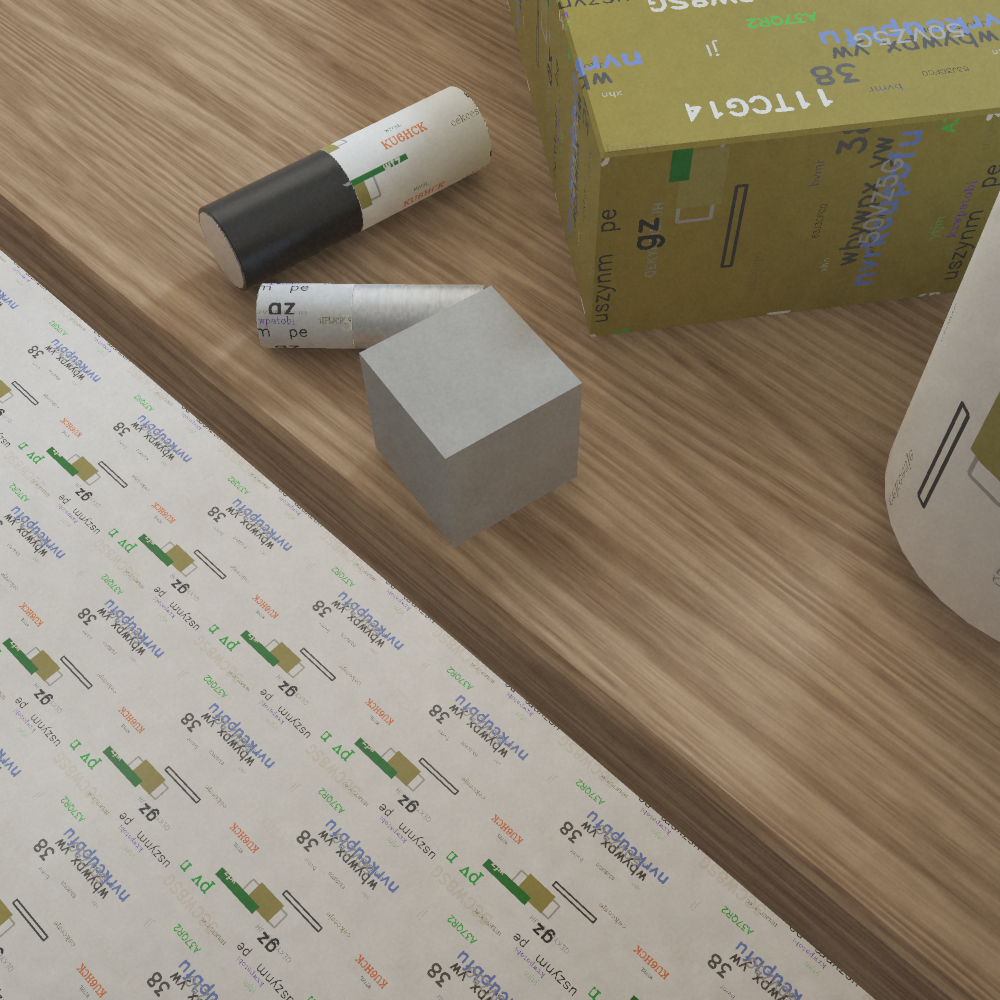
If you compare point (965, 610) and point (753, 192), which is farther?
point (753, 192)

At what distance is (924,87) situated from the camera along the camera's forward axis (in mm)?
240

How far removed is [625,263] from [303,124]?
11.1cm

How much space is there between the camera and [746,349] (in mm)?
272

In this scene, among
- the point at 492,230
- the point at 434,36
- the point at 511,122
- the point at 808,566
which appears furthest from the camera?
the point at 434,36

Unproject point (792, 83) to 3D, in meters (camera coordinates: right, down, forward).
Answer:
(0.058, -0.083, 0.241)

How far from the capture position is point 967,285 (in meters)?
0.20

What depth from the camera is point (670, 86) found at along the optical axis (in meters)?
0.24

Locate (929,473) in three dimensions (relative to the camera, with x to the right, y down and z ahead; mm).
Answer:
(77, -5, 217)

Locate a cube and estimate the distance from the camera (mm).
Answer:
(473,413), 224 mm

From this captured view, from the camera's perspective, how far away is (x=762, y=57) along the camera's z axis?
0.25 meters

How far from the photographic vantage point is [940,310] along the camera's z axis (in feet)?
0.91

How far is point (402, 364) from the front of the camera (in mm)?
231

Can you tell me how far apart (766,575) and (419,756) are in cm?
83.7

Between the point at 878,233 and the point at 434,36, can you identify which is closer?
the point at 878,233

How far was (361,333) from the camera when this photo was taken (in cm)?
26.5

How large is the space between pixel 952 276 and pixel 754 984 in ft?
2.59

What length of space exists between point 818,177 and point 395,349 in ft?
0.30
